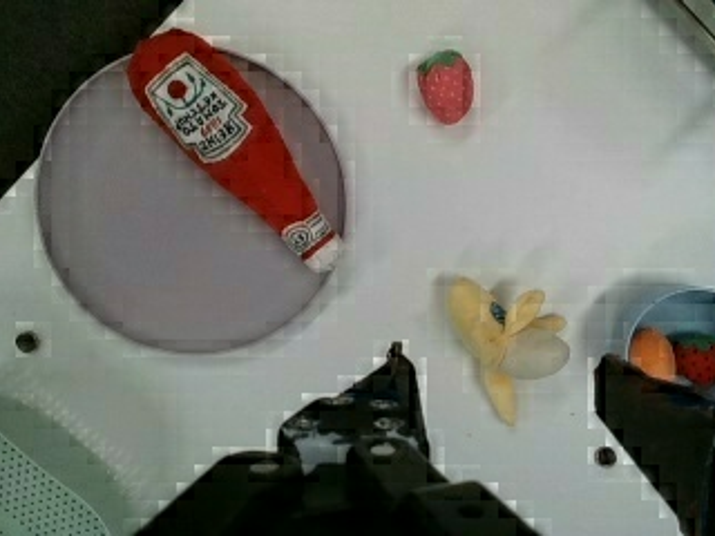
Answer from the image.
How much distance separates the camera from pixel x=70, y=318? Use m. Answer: ~0.60 m.
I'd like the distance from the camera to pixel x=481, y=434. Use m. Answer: ~0.59 m.
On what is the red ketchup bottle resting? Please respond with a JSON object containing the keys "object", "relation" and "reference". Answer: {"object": "red ketchup bottle", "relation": "on", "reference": "round grey plate"}
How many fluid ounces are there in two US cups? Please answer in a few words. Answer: Sixteen US fluid ounces.
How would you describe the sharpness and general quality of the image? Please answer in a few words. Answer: Somewhat soft, with visible compression artefacts.
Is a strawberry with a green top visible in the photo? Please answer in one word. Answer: Yes
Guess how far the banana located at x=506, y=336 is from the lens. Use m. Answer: ~0.57 m.
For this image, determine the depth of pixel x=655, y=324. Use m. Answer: ~0.59 m.
